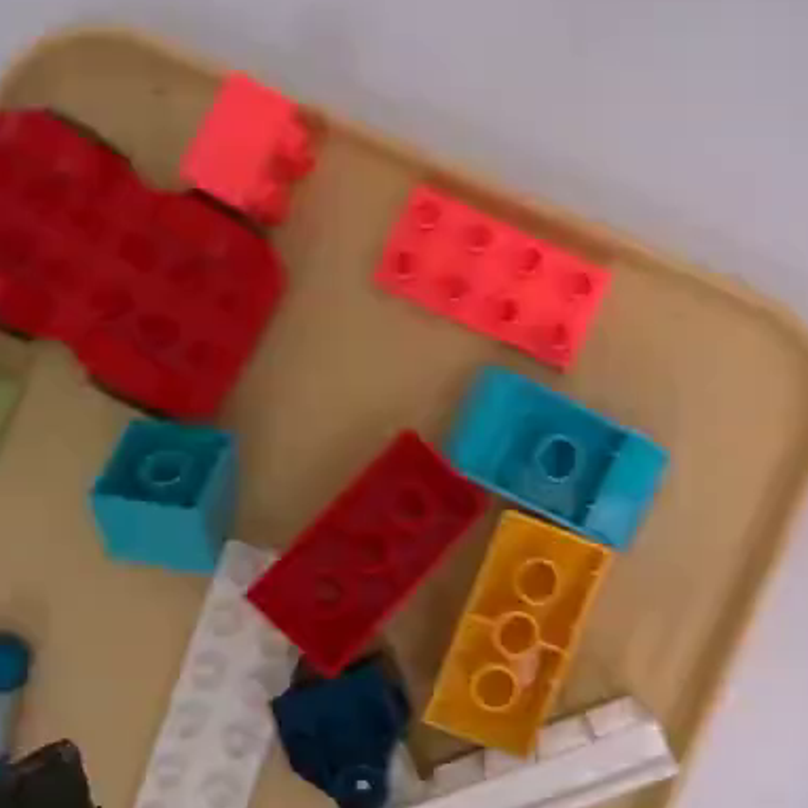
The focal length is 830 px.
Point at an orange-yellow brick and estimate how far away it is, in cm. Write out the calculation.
Pixel: (521, 629)
Opposite edges: (475, 743), (557, 527)
Span in pixels = sqrt((557 - 475)^2 + (743 - 527)^2) = 231 px
Real span ≈ 6.4 cm
Distance from the camera = focal length * real span / span in pixels = 830 * 6.4 / 231 = 23.0 cm
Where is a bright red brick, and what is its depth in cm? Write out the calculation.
Pixel: (496, 273)
Opposite edges: (390, 231), (589, 320)
Span in pixels = sqrt((589 - 390)^2 + (320 - 231)^2) = 218 px
Real span ≈ 6.5 cm
Distance from the camera = focal length * real span / span in pixels = 830 * 6.5 / 218 = 24.7 cm
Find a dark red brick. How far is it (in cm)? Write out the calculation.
Pixel: (366, 553)
Opposite edges: (288, 636), (451, 467)
Span in pixels = sqrt((451 - 288)^2 + (636 - 467)^2) = 235 px
Real span ≈ 6.4 cm
Distance from the camera = focal length * real span / span in pixels = 830 * 6.4 / 235 = 22.6 cm
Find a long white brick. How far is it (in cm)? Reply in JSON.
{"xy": [212, 715], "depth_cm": 24.6}
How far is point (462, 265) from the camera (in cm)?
24.5
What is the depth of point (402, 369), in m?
0.26
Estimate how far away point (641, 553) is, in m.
0.25
